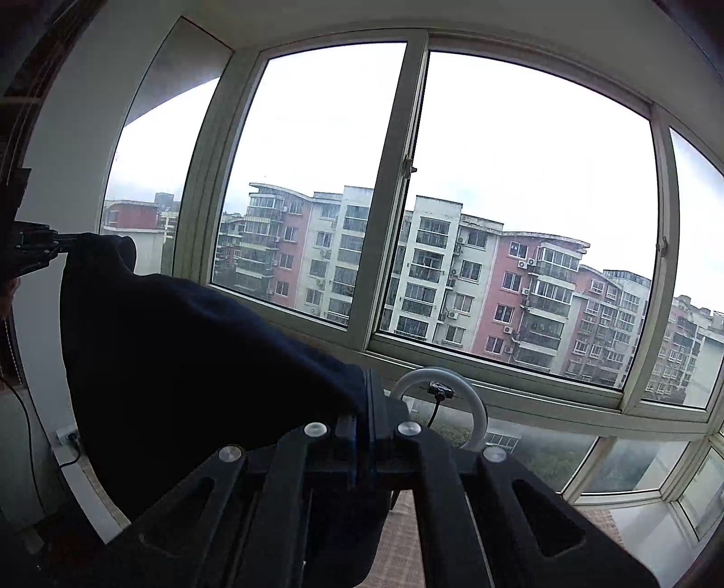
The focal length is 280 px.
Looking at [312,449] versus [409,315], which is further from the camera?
[409,315]

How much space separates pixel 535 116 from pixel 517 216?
1.165ft

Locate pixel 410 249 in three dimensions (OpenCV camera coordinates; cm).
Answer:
(14.0, -15.5, 80.2)

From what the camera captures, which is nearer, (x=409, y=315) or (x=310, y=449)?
(x=310, y=449)

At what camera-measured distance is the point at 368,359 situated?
78.1 centimetres

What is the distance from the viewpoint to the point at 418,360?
779 millimetres

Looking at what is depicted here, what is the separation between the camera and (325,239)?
33.16 inches

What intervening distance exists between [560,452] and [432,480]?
1.08 metres

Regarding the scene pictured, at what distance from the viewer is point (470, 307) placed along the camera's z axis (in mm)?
775

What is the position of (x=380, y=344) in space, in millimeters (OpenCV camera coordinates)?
(52, 125, 815)

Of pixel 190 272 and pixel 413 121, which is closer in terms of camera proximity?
pixel 413 121

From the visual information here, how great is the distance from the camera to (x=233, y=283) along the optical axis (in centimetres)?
96.8

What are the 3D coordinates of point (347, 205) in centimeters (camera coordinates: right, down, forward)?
(-4.6, -29.1, 80.7)

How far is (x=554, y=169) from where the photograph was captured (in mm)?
618

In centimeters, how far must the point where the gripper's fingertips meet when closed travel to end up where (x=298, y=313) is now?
77.0

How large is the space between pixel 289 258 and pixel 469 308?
23.04 inches

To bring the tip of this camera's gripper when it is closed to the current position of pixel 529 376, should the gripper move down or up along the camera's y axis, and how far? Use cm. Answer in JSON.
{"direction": "down", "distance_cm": 17.8}

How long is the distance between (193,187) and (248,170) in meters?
0.25

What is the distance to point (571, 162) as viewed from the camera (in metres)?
0.59

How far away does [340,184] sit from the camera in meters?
0.81

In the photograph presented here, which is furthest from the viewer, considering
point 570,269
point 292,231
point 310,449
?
point 292,231

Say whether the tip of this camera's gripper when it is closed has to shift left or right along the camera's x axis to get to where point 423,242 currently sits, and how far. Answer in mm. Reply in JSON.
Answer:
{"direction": "right", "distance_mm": 175}

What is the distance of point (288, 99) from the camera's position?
807mm

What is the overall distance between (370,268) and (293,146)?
0.51m

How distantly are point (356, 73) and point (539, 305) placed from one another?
0.97 meters

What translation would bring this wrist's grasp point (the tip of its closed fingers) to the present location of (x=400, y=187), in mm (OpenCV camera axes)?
(105, -365, 618)

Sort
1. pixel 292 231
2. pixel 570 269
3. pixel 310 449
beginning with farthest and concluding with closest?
1. pixel 292 231
2. pixel 570 269
3. pixel 310 449
